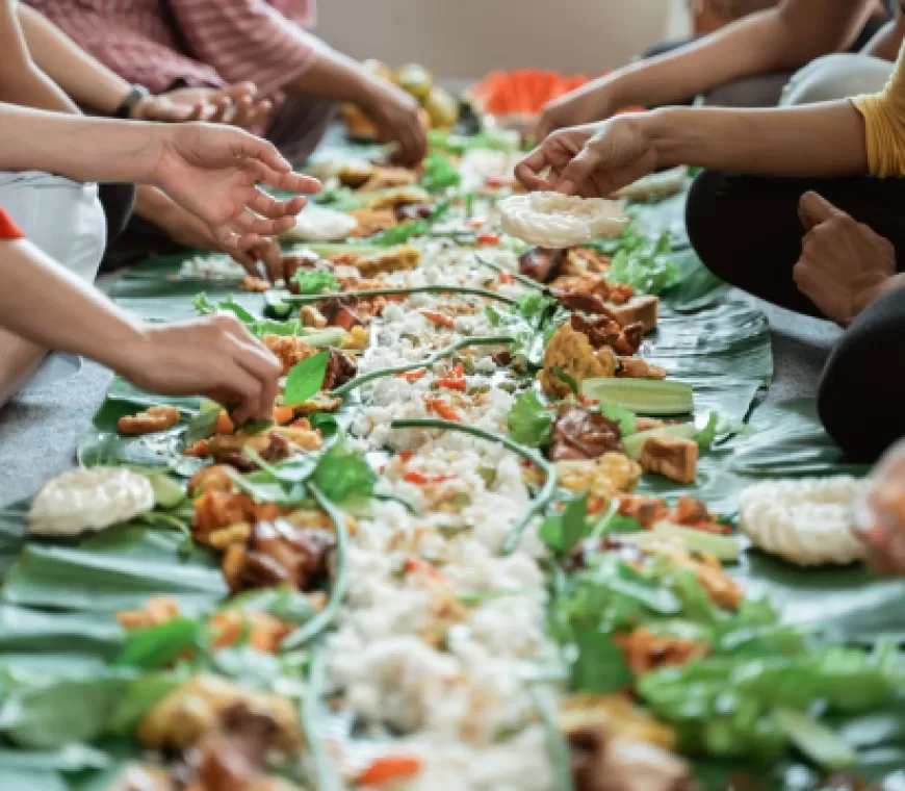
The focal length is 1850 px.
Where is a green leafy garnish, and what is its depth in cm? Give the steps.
Location: (529, 420)
Opposite edges: (524, 391), (536, 447)
Size in the image = √((536 − 524)² + (447 − 391)²) = 57 px
Real size ≈ 4.8 cm
Distance = focal length × real size / size in the image = 1850 × 4.8 / 57 = 155.8 cm
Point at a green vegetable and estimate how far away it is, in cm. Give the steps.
Location: (420, 364)
Opposite edges: (331, 393), (510, 337)
Size in the image = √((510 − 331)² + (393 − 337)²) = 188 px
Real size ≈ 17.3 cm
Distance = focal length × real size / size in the image = 1850 × 17.3 / 188 = 170.2 cm
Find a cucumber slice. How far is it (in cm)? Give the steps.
Location: (642, 394)
Opposite edges: (582, 387), (693, 401)
Size in the image = √((693 − 582)² + (401 − 387)²) = 112 px
Real size ≈ 10.2 cm
Distance = focal length × real size / size in the image = 1850 × 10.2 / 112 = 168.5 cm
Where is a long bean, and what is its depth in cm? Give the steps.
Location: (397, 294)
Opposite edges: (283, 298), (516, 300)
Size in the image = √((516 − 283)² + (300 − 298)²) = 233 px
Real size ≈ 24.2 cm
Distance = focal length × real size / size in the image = 1850 × 24.2 / 233 = 192.1 cm
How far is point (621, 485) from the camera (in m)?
1.511
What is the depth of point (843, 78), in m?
2.025
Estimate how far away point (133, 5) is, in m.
2.512
